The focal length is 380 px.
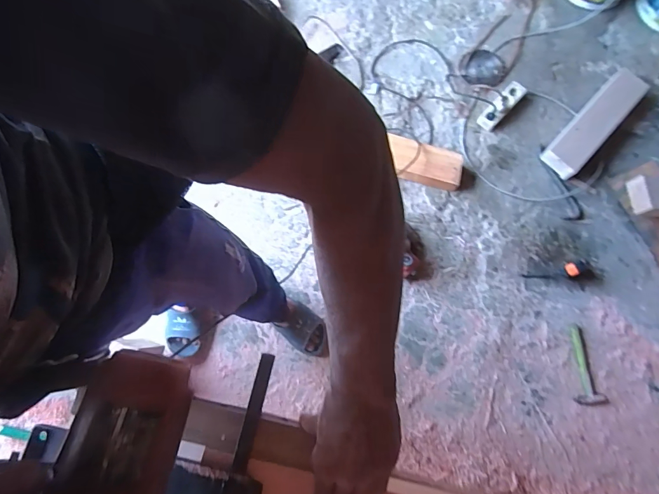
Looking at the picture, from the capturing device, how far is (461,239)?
130.9cm

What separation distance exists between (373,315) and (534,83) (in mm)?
1518

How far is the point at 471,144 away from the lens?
139.1 centimetres

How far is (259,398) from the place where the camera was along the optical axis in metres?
0.44

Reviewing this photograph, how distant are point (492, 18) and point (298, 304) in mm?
1376

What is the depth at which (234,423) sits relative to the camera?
436 millimetres

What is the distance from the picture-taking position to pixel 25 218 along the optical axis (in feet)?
0.94

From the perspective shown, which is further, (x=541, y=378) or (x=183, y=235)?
(x=541, y=378)

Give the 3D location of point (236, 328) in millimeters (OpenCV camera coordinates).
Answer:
(-296, 259, 1214)

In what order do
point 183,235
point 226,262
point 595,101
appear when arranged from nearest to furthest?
point 183,235
point 226,262
point 595,101

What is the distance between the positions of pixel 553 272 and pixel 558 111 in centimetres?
61.1

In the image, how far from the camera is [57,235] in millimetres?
305

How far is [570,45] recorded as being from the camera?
150.0 centimetres

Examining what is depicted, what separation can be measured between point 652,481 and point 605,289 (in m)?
0.57

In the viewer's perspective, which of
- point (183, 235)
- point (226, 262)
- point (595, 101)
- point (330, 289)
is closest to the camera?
point (330, 289)

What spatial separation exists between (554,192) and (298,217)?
2.926ft

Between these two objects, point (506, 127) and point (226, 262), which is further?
point (506, 127)

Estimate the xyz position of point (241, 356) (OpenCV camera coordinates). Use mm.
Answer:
(-273, 342, 1193)

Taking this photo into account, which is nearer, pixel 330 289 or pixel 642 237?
pixel 330 289

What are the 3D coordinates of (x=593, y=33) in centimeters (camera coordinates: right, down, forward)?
(104.3, -84.3, 151.4)

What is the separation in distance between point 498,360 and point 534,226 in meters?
0.47

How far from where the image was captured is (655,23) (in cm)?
149.0

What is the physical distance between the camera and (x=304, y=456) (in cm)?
42.7
